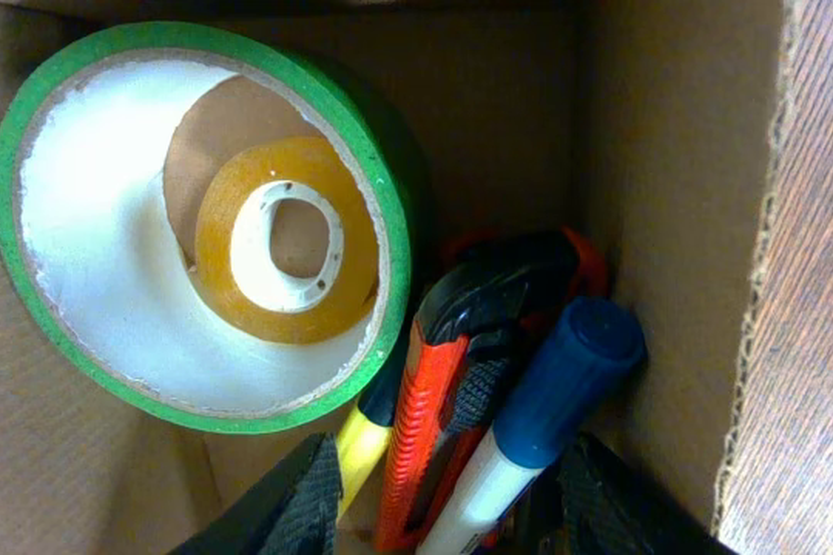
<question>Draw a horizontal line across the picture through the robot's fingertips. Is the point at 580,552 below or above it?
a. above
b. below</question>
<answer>b. below</answer>
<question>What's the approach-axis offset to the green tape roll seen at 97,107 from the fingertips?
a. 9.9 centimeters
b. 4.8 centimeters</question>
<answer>b. 4.8 centimeters</answer>
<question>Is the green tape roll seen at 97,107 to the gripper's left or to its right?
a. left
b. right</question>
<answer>a. left</answer>
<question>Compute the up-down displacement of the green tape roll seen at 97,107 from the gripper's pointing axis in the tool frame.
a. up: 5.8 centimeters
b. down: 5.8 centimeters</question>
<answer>a. up: 5.8 centimeters</answer>
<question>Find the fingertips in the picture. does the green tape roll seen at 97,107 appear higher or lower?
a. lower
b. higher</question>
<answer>b. higher</answer>
